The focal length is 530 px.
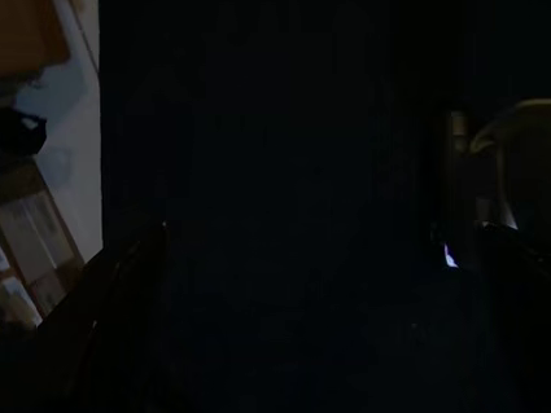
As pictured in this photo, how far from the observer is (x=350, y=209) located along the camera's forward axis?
64.9 cm

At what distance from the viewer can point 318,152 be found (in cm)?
64.3

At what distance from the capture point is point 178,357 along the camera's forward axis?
76.3cm

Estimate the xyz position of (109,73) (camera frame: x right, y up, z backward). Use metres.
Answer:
(-0.214, 0.173, -0.680)

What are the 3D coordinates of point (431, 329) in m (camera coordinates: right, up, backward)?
(0.199, -0.157, -0.678)

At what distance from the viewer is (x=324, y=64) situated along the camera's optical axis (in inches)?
24.26

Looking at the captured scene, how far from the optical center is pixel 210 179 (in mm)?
682

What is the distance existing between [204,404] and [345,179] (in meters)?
0.39

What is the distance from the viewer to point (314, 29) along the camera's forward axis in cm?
60.9

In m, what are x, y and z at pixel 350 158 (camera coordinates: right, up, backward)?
(0.091, 0.058, -0.636)

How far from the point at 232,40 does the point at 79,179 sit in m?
0.28

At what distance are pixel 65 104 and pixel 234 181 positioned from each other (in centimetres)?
25.1

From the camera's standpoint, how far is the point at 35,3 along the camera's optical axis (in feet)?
1.85

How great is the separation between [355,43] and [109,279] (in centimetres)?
56.9

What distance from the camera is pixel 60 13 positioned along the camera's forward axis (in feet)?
2.17

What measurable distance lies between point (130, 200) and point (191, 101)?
0.16 m

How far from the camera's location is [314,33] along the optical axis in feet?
2.00

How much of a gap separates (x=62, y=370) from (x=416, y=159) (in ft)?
1.95
